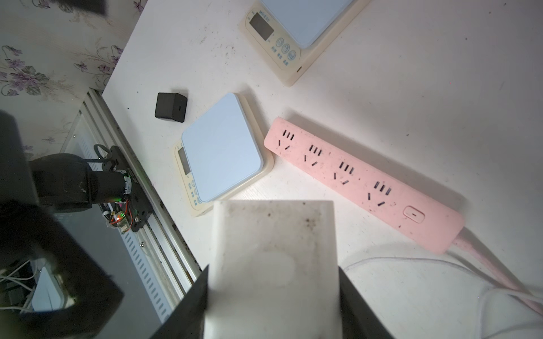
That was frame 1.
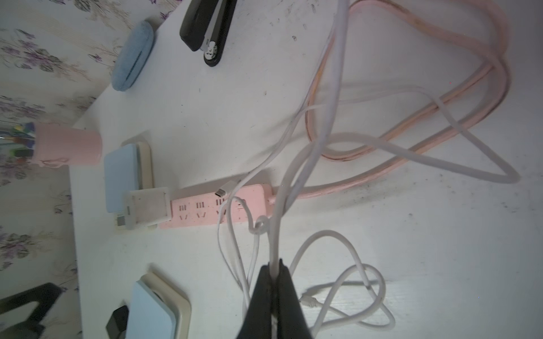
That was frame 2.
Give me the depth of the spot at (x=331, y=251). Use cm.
22.8cm

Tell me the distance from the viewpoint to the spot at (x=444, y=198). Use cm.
18.1cm

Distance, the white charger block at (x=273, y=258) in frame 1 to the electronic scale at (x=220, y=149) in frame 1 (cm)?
24.1cm

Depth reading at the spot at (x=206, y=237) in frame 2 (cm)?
32.6cm

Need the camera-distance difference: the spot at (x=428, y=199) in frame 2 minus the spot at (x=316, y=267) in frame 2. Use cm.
-5.0cm

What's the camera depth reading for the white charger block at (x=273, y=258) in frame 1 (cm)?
7.4cm

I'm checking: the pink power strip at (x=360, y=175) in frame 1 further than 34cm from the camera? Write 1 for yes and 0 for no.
0

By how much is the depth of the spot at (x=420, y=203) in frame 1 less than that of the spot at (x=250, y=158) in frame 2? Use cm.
9.5cm

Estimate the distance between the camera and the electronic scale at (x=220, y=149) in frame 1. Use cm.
29.3cm

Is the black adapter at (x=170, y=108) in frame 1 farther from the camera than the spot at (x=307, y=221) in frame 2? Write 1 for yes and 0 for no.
1

